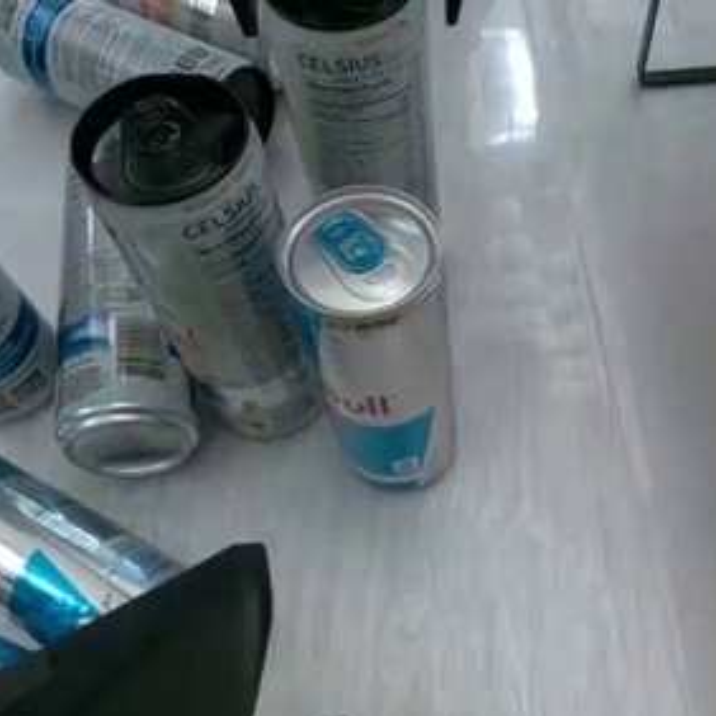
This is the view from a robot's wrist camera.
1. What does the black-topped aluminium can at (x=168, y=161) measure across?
5.0cm
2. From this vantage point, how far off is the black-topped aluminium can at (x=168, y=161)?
24.7cm
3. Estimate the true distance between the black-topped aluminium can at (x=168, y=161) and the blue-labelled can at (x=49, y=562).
15.3cm
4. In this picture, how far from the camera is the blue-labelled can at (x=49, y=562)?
30.1cm
